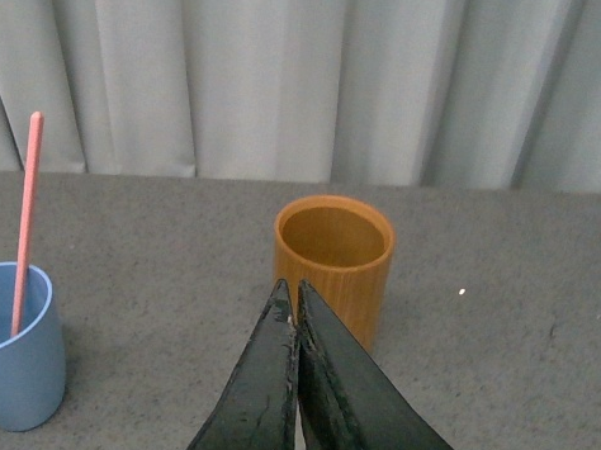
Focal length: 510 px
The arm's lateral step to align the jaws with the salmon-pink chopstick at x=25, y=225 is 0.132 metres left.
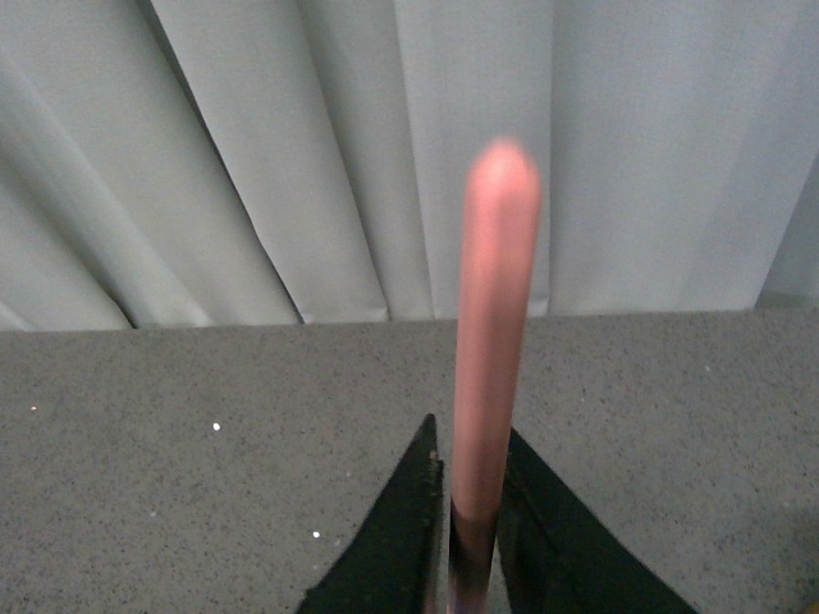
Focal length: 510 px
The arm's lateral step to align the jaws with the chopstick at x=493, y=347 is 0.003 metres right.
